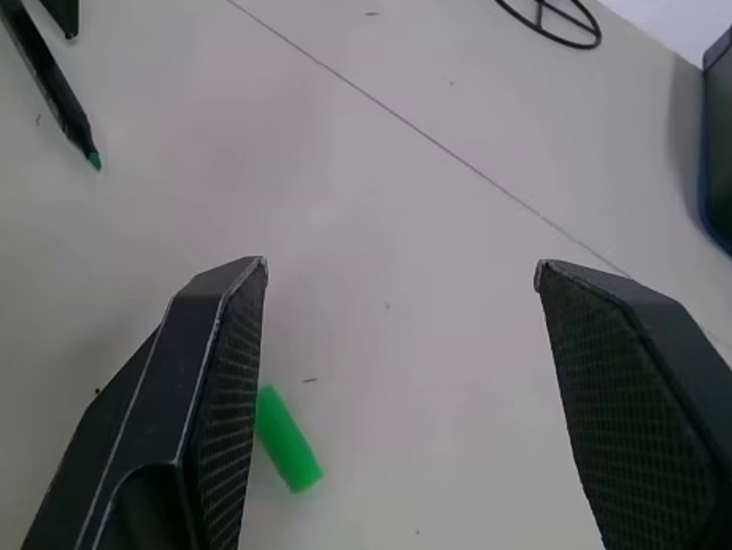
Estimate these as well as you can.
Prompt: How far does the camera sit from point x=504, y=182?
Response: ~351 mm

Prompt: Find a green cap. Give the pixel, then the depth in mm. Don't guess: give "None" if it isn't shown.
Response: x=288, y=441, 188 mm

